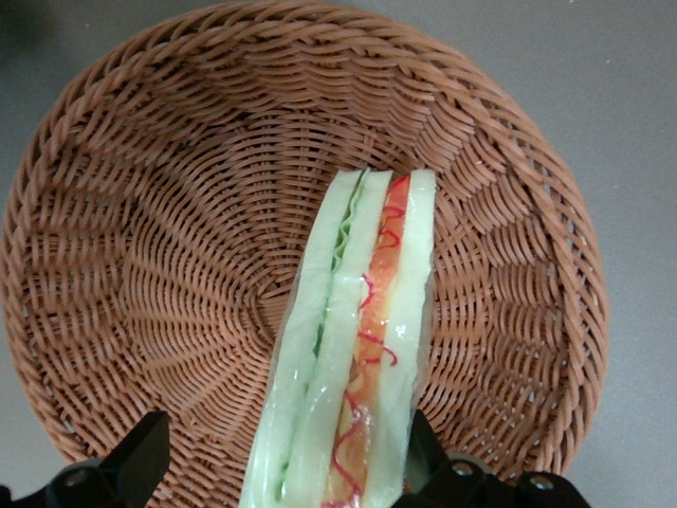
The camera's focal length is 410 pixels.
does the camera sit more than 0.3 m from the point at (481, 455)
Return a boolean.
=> false
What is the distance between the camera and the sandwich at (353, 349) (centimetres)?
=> 13.9 cm
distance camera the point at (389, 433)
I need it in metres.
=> 0.128 m
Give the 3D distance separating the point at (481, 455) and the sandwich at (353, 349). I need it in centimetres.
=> 12.1 cm
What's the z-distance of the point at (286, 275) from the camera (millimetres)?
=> 224 mm
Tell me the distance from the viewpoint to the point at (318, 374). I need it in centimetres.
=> 13.7 cm
